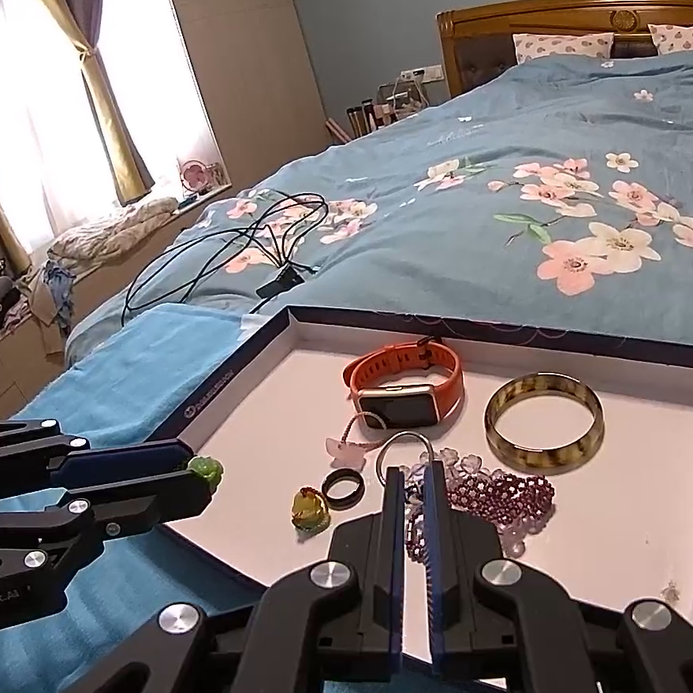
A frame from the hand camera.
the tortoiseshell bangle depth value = 0.221m
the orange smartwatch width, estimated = 0.062m
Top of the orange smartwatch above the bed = 0.024m
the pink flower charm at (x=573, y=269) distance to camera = 0.469m
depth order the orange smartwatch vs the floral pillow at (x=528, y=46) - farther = the floral pillow
